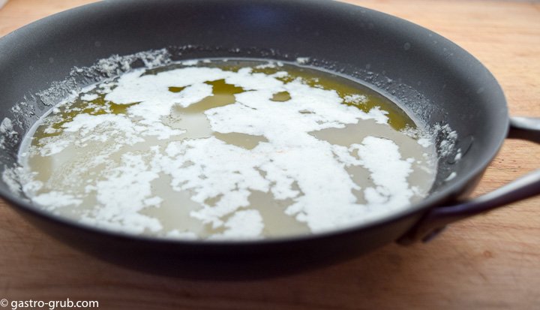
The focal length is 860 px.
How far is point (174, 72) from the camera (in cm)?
49.6
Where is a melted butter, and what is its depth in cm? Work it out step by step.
Location: (203, 129)
Edge pixels: (26, 165), (431, 150)
Span in pixels = sqrt((431 - 26)^2 + (165 - 150)^2) = 405 px
Physical span: about 20.0 cm
Depth = focal length * physical span / span in pixels = 860 * 20.0 / 405 = 42.5 cm
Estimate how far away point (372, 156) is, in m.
0.419
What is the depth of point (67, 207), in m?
0.379
